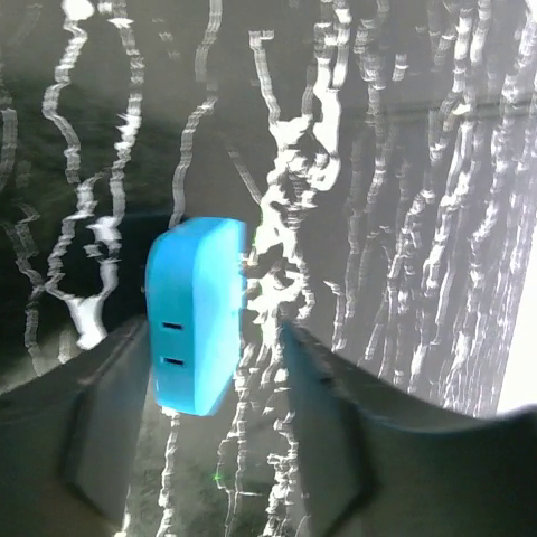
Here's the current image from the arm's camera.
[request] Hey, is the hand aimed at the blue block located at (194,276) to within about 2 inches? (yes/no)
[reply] Yes
